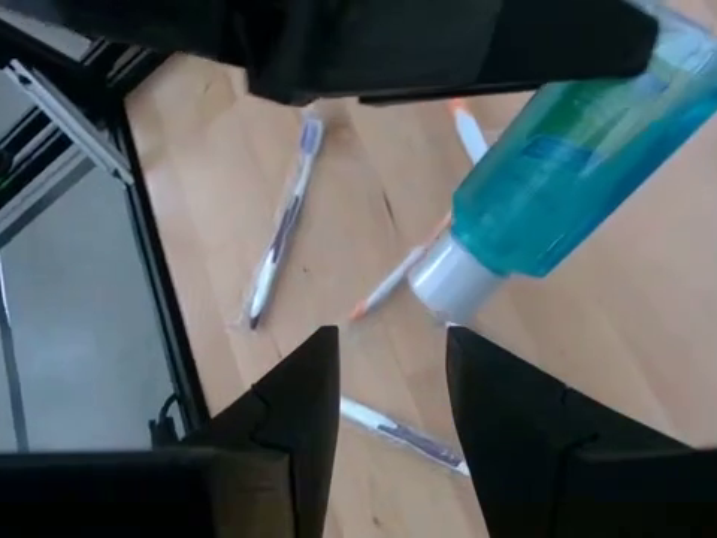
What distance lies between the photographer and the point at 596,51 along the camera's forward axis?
0.099 metres

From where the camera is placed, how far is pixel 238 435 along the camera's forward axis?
0.197 feet

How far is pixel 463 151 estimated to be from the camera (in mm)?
356

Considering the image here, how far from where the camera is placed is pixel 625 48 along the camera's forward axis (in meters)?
0.099

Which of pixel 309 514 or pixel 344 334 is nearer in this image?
pixel 309 514

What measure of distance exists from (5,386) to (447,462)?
88.70 inches

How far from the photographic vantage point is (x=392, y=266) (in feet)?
1.211

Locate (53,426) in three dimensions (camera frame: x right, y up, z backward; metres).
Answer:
(-1.143, -0.590, -1.789)

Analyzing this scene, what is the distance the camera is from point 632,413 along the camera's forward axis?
288 mm

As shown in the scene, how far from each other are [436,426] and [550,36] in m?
0.288

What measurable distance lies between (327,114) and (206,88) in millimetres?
153

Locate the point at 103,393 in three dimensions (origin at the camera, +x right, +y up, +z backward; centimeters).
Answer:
(-89.7, -43.9, -169.0)

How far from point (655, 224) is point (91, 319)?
189.6 cm

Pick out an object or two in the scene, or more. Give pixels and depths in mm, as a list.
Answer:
- white cap [453,281]: 128 mm

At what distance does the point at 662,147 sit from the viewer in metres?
0.108

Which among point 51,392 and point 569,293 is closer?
point 569,293

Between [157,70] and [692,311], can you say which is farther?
[157,70]

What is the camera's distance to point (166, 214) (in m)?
0.489
